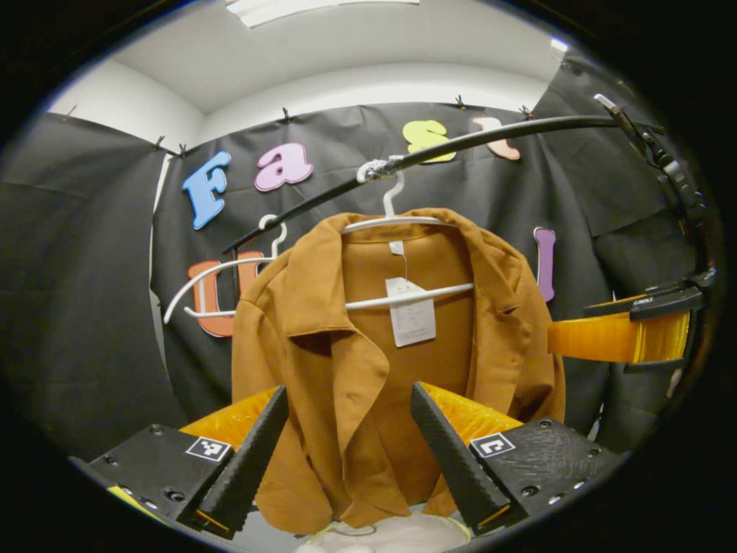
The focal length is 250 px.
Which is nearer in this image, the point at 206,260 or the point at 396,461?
the point at 396,461

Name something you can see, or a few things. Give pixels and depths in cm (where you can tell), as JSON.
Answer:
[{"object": "white hanger", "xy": [395, 220]}, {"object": "round pale hamper", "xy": [389, 533]}, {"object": "black rail", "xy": [473, 142], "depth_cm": 20.0}, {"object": "brown shirt", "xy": [389, 369]}]

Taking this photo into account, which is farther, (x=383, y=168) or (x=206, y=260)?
(x=206, y=260)

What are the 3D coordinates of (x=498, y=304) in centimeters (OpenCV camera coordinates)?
(12.9, 3.0, 21.8)

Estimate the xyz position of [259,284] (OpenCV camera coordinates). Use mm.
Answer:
(-111, 9, 235)

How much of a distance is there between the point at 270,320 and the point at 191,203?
849 mm

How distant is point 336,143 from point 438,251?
733mm

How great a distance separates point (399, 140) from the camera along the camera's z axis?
2.420 ft

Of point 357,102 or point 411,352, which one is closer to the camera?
point 411,352

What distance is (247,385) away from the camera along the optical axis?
20.0 centimetres

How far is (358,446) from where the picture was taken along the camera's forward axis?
0.647 feet

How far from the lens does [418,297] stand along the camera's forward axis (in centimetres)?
25.3

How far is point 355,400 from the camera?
188 millimetres

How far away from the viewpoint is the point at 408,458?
230 mm

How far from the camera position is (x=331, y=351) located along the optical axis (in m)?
0.216

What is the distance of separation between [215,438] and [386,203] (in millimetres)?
272

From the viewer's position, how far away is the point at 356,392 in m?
0.192

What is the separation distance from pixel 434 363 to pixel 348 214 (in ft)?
0.687
